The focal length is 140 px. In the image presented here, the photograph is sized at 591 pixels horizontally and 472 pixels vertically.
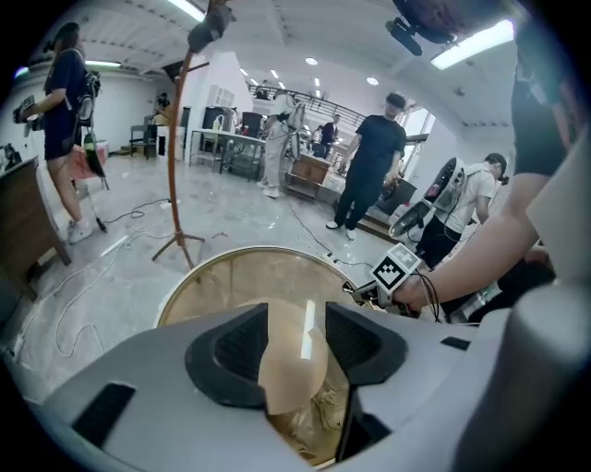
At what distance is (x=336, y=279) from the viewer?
0.52 meters

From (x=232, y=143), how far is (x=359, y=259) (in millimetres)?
3273

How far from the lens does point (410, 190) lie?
2.55 m

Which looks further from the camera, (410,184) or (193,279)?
(410,184)

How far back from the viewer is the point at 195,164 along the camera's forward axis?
8.673 feet

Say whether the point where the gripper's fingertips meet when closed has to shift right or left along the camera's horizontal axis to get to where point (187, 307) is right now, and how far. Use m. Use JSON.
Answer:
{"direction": "left", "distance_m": 0.304}

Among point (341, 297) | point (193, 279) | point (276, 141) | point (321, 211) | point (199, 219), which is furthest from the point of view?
point (321, 211)

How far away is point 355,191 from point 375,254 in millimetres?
890

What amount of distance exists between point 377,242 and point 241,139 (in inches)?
117.44

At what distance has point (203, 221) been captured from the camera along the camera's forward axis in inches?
47.17

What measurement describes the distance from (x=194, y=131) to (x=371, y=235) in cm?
402.7

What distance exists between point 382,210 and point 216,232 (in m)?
3.43

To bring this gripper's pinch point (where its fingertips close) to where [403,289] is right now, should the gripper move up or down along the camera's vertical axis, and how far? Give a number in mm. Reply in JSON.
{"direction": "down", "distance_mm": 59}

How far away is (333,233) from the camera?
1.83 m

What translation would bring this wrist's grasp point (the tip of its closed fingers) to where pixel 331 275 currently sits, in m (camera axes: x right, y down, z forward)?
(0.128, 0.110, 0.418)

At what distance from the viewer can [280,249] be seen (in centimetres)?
52.7

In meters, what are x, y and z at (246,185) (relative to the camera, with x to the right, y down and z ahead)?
(-0.898, -0.862, 2.315)

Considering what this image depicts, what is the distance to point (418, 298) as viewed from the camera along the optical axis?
0.701 ft

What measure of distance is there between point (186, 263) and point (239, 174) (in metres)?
2.52

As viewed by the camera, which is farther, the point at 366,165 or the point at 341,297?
the point at 366,165

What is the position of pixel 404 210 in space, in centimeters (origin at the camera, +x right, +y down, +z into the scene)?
(216.6, -47.0, 235.0)

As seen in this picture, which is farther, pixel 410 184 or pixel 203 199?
pixel 410 184

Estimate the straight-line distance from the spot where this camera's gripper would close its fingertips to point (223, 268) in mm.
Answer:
420

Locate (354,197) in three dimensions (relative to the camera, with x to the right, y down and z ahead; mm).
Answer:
(731, -463, 1661)

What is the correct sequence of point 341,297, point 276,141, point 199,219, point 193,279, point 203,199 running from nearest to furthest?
point 193,279
point 341,297
point 199,219
point 203,199
point 276,141

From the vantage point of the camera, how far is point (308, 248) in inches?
54.74

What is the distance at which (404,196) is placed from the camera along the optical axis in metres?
2.65
